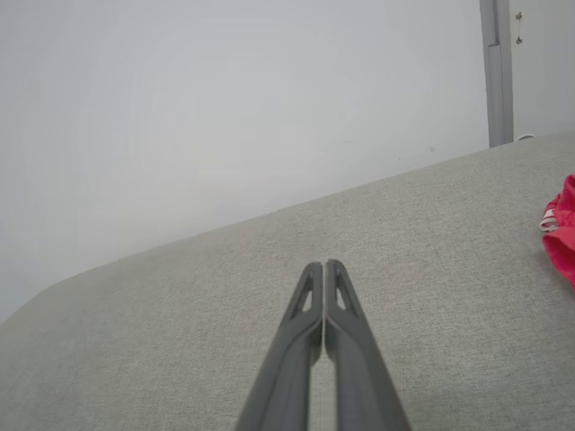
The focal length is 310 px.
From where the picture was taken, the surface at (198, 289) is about 376 mm away.
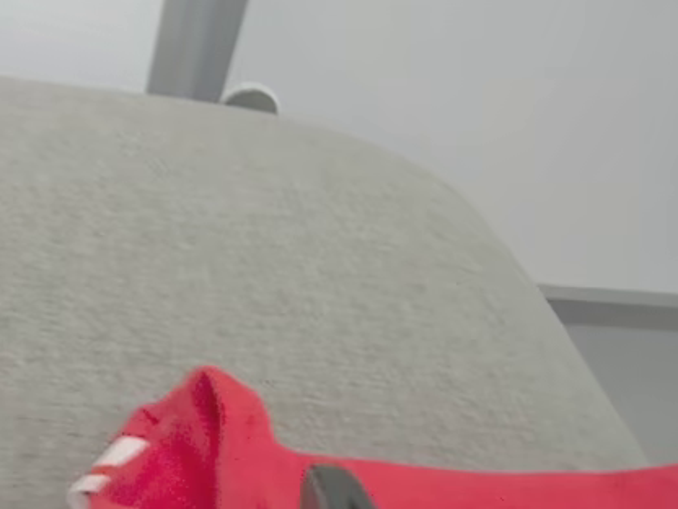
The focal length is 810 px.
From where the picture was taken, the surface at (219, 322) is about 240 mm away.
